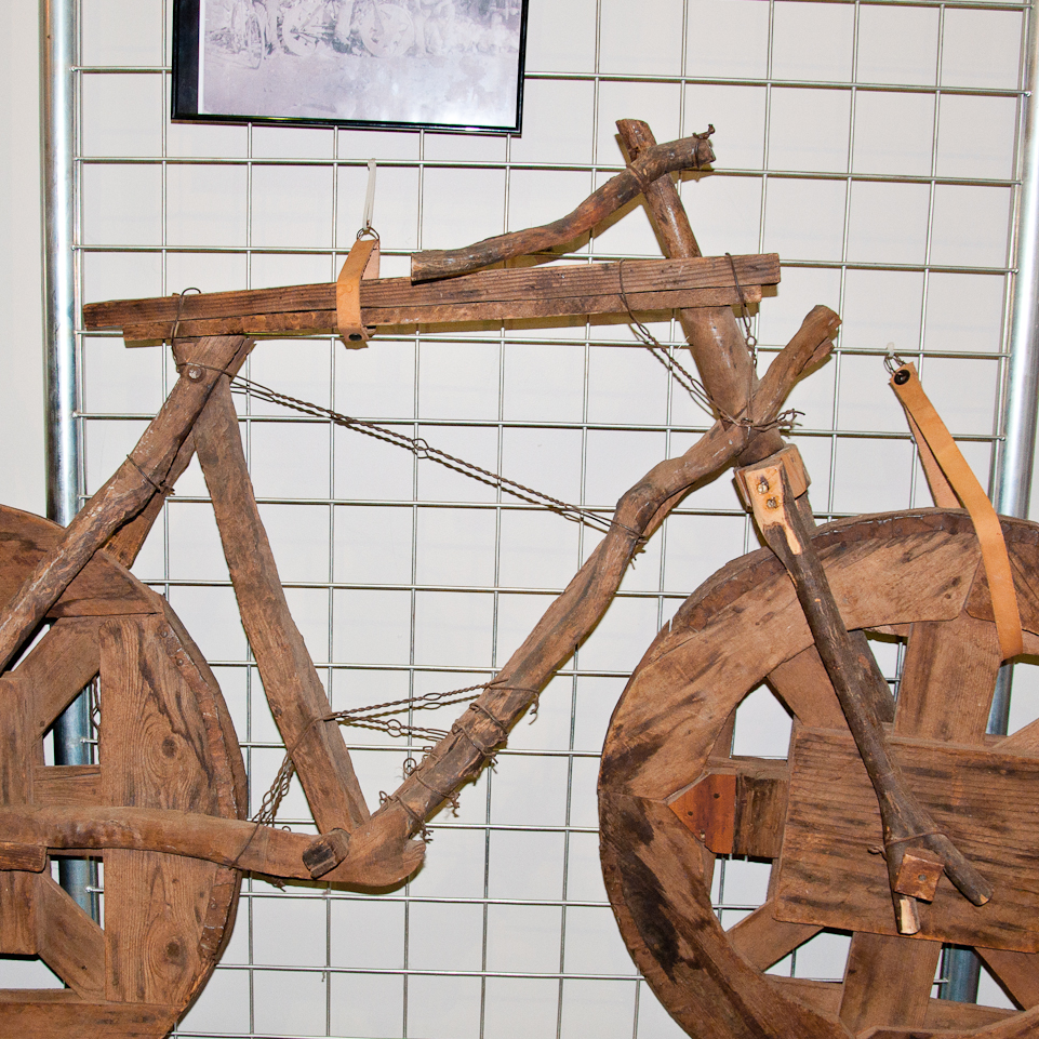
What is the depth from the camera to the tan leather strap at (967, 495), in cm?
114.7
